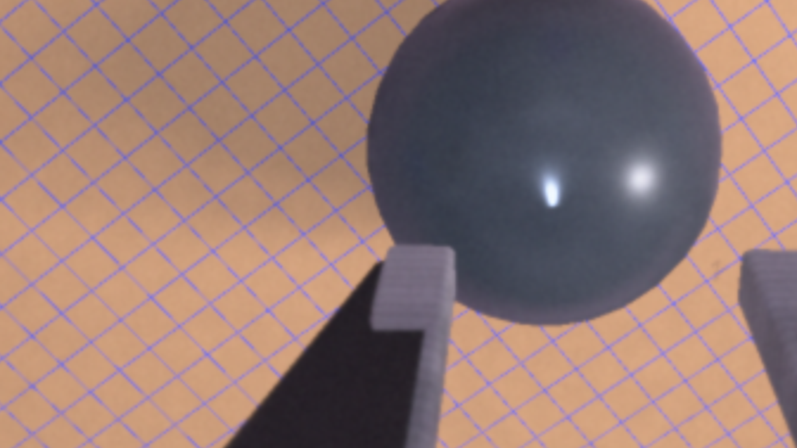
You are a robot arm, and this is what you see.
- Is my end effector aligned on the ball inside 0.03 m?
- Yes
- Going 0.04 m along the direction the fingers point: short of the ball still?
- No
